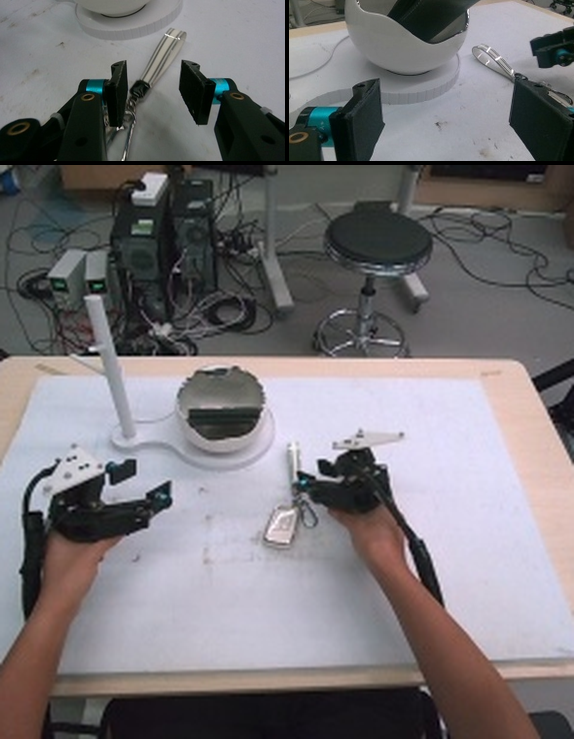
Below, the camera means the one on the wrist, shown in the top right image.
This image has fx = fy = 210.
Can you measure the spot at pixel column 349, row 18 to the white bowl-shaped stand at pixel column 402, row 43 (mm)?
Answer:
approx. 62 mm
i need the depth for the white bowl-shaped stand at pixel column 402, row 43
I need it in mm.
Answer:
approx. 193 mm
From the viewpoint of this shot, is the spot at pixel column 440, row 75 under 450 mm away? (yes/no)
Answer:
yes
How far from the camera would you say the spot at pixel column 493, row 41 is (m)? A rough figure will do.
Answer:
approx. 0.38 m
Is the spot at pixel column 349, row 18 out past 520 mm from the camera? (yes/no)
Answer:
no
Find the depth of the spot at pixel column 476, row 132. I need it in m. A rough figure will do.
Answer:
approx. 0.21 m
